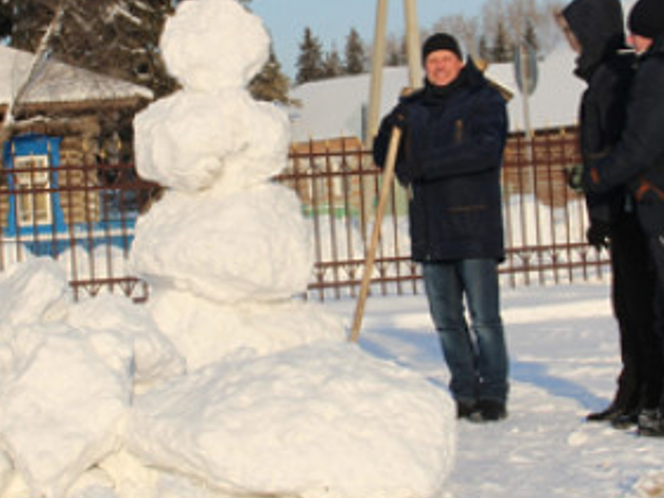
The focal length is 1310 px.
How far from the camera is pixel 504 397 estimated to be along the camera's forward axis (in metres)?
6.42

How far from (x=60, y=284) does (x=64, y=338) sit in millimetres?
928

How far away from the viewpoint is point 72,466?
16.1ft

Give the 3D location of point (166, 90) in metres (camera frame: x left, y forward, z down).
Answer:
(3.67, 28.76, -3.50)

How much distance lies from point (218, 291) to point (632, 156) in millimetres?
1874

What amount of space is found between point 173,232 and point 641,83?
83.4 inches

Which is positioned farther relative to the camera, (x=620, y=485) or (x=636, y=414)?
(x=636, y=414)

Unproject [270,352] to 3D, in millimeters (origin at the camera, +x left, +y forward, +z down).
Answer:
(255, 5445, 424)

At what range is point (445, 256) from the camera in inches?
244

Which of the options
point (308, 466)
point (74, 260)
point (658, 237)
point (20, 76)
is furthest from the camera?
point (20, 76)

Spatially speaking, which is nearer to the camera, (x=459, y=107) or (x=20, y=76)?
(x=459, y=107)

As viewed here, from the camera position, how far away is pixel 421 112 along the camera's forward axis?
20.8 ft

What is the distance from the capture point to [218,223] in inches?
225

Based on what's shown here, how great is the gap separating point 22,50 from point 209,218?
73.8ft

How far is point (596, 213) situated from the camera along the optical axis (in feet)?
19.9

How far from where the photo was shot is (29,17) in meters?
29.0

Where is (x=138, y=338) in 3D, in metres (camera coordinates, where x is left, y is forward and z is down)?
(0.80, 5.41, 0.37)

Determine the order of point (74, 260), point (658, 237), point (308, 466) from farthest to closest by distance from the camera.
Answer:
point (74, 260) > point (658, 237) > point (308, 466)

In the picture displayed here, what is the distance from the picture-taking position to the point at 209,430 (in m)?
4.74

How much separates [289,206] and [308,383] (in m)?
1.30

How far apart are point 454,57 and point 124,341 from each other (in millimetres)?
2231

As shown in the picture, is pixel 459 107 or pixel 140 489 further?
pixel 459 107

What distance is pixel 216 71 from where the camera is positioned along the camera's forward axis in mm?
5925
